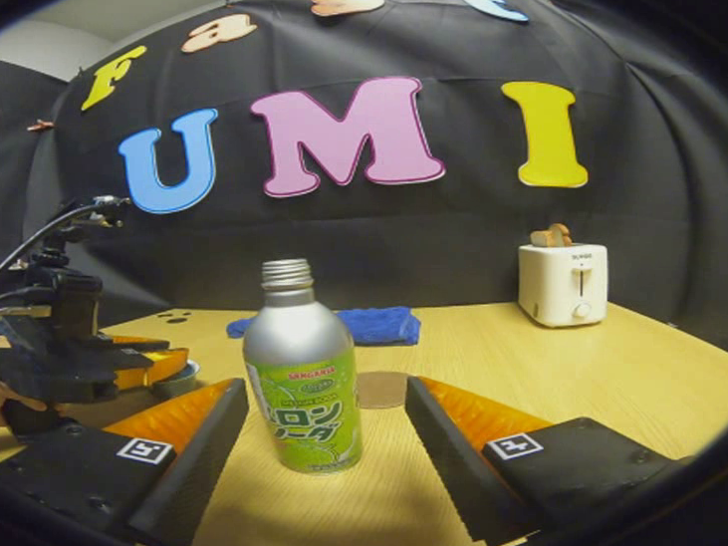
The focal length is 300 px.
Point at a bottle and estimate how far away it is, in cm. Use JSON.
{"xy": [296, 346], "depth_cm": 15.7}
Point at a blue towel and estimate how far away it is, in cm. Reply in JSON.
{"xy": [384, 326], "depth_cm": 51.3}
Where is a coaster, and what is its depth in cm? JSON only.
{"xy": [380, 386], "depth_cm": 33.2}
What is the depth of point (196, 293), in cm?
75.6
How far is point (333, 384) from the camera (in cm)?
16.5
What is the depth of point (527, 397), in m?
0.239
